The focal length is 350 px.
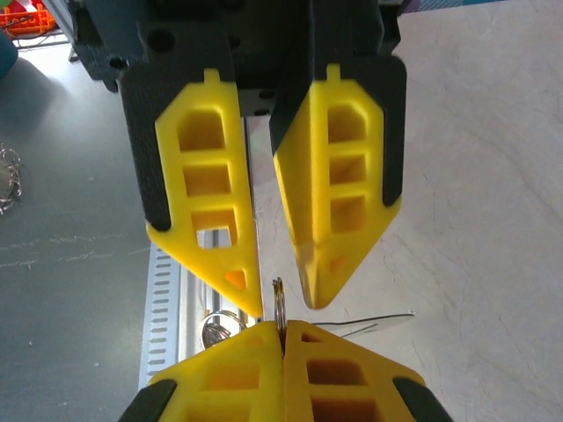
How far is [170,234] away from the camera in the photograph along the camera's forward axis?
0.279 ft

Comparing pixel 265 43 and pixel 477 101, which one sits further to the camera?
pixel 477 101

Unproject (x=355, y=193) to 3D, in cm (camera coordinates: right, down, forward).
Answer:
(2.2, -0.5, 9.5)

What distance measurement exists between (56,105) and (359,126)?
632 millimetres

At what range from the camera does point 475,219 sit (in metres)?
0.424

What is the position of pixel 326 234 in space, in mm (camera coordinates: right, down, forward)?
(14, 6, 95)

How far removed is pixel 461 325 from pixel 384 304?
82 mm

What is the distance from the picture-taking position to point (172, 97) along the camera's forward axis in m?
0.080

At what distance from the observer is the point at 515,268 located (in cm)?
39.2

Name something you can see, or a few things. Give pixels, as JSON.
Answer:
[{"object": "keyring", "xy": [280, 298]}]

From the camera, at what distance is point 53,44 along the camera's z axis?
2.112 feet

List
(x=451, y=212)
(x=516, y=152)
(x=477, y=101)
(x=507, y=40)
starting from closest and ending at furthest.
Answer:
(x=451, y=212) → (x=516, y=152) → (x=477, y=101) → (x=507, y=40)

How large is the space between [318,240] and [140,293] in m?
0.369

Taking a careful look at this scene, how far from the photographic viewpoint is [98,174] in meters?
0.495

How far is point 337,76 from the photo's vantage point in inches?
3.46

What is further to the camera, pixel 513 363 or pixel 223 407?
pixel 513 363

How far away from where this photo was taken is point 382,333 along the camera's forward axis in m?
0.371

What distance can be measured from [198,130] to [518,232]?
1.485 ft
